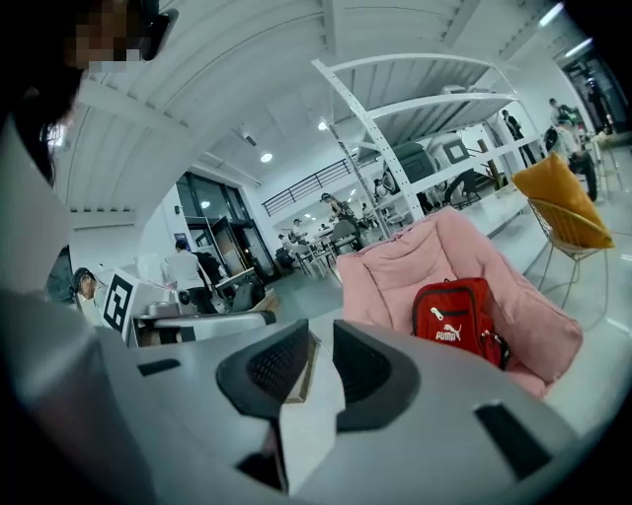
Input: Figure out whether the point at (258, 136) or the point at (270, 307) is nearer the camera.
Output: The point at (270, 307).
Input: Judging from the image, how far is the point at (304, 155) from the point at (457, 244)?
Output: 673 cm.
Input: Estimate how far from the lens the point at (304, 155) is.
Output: 575 cm.
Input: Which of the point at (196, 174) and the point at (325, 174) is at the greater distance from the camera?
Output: The point at (325, 174).
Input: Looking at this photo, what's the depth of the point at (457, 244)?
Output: 47 cm.
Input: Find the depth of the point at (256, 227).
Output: 557 cm.
